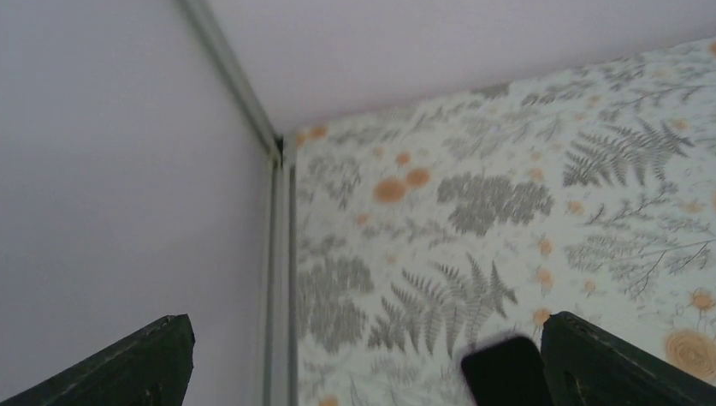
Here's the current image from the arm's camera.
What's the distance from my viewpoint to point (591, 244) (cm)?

about 37.9 cm

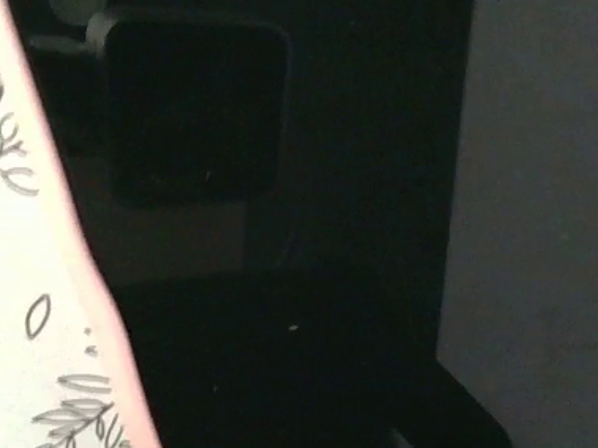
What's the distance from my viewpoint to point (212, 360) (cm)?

about 9.0 cm

